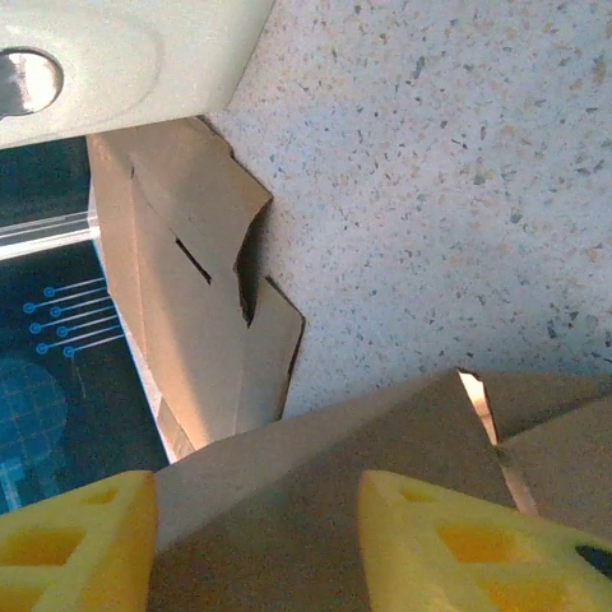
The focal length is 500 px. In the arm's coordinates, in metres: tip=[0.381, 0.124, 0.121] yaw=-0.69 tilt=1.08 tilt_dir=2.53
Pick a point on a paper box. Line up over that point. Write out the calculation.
Paper box: pixel (260, 506)
Where the gripper would land: (608, 337)
Gap right in the image: about -0.003 m
Gap up in the image: about -0.007 m
Image right, in the arm's axes = (cos(yaw), sin(yaw)) = (cos(-0.69), sin(-0.69)) = (0.771, -0.637)
Image up, in the arm's axes = (-sin(yaw), cos(yaw)) = (0.637, 0.771)
Move = gap right * image right + gap up * image up = -0.003 * (0.771, -0.637) + (-0.007) * (0.637, 0.771) = (-0.007, -0.003) m
Goal = tip + move = (0.381, 0.124) + (-0.007, -0.003) = (0.374, 0.121) m
Length of the move = sqrt((-0.007)^2 + (-0.003)^2) = 0.008 m
Lined up already (within 0.02 m)? 0.008 < 0.02, so yes
